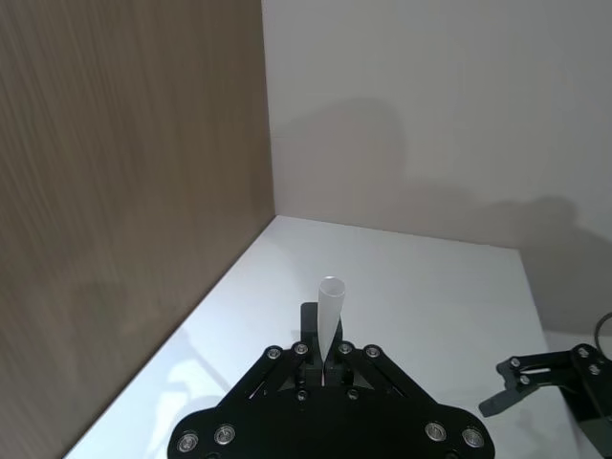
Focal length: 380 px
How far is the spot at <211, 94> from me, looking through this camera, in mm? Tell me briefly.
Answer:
The camera sees the spot at <211, 94> at a depth of 546mm.
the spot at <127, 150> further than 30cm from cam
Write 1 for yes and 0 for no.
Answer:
1
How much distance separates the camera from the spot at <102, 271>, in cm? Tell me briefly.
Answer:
From the viewpoint of this photo, the spot at <102, 271> is 40.7cm away.
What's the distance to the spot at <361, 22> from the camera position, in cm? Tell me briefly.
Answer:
Measured from the camera, the spot at <361, 22> is 59.2cm away.
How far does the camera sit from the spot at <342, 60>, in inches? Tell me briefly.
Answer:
From the viewpoint of this photo, the spot at <342, 60> is 24.9in away.
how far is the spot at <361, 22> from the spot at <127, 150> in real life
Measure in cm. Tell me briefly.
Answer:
The spot at <127, 150> and the spot at <361, 22> are 41.6cm apart.
